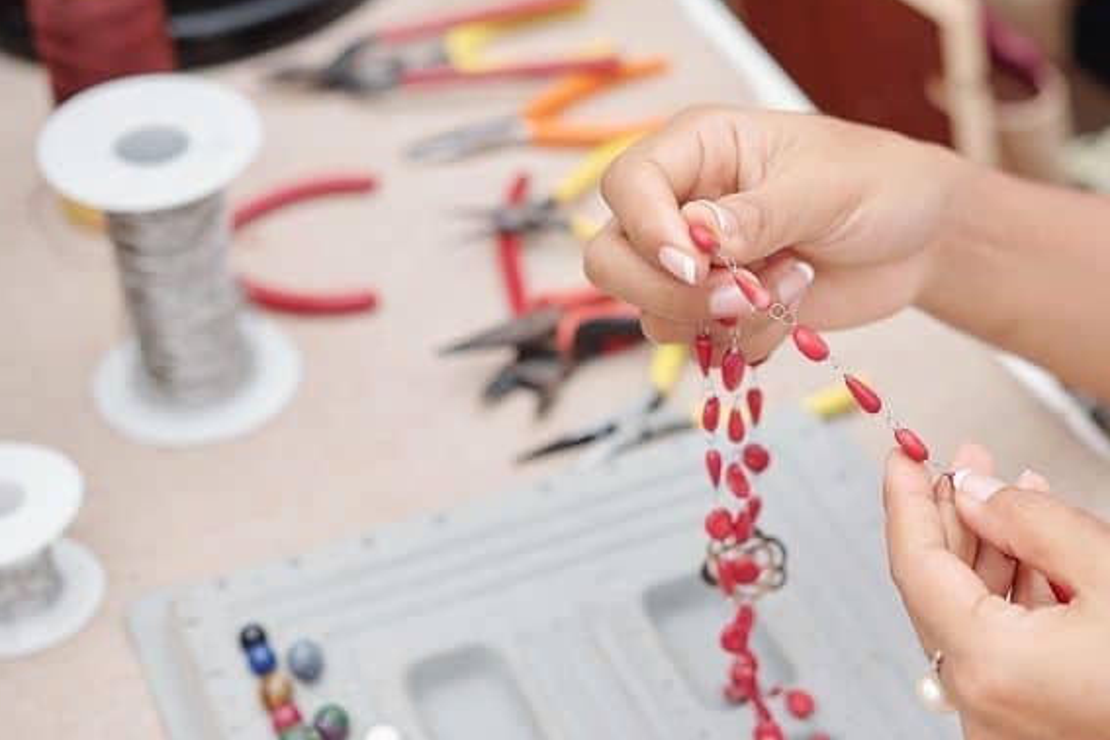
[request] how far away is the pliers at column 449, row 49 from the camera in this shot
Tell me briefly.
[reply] About 92.1 cm from the camera.
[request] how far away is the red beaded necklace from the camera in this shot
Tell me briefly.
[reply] About 71.8 cm from the camera.
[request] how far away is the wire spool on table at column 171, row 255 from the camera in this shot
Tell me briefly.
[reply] About 76.2 cm from the camera.
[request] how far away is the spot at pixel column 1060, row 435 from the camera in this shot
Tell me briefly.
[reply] About 79.3 cm from the camera.
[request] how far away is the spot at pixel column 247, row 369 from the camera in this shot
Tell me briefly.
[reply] About 80.5 cm from the camera.
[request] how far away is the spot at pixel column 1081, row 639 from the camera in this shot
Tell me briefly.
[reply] About 60.6 cm from the camera.
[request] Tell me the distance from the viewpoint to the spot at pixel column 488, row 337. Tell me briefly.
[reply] 80.6 cm, roughly.
